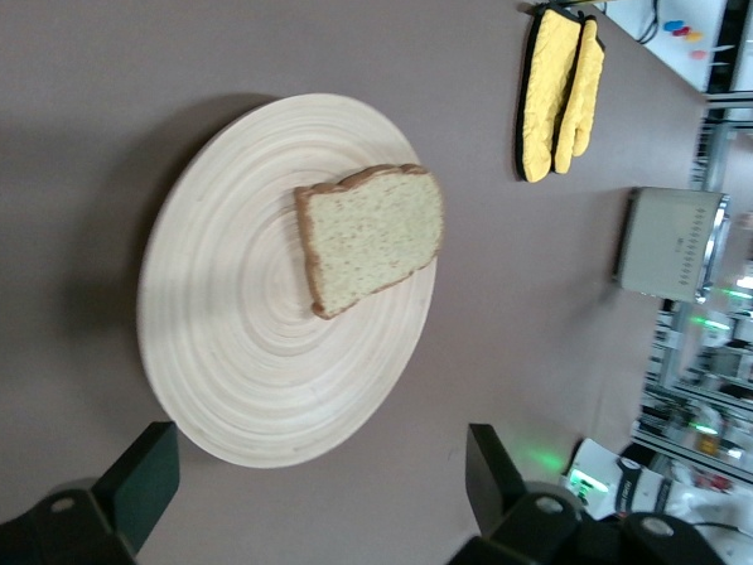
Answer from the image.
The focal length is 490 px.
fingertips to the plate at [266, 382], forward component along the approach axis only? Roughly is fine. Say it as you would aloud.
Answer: two hundred thirty-six millimetres
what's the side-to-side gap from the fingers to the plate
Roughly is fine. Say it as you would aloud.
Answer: sixty-two millimetres to the left
